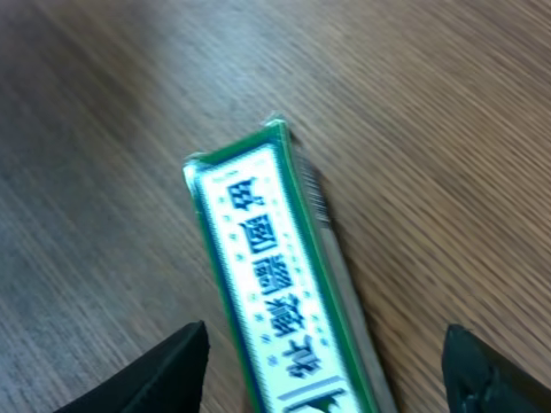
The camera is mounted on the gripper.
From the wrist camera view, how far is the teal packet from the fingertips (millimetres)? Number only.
7
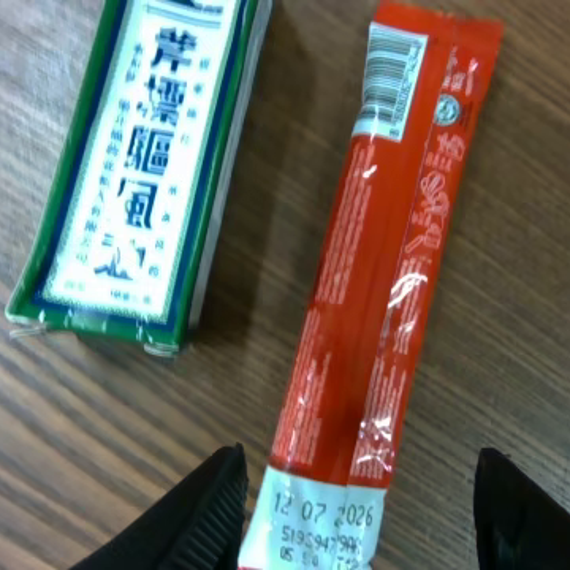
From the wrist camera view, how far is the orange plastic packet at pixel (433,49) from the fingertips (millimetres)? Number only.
104
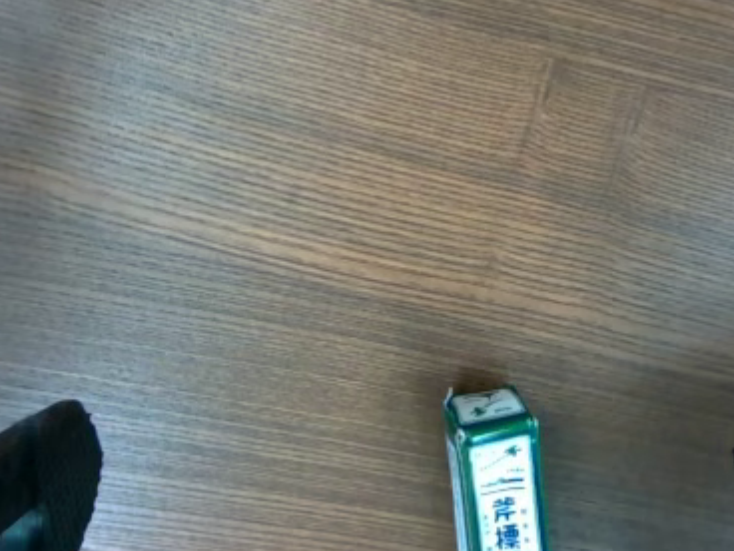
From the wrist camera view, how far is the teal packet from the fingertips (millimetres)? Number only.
136
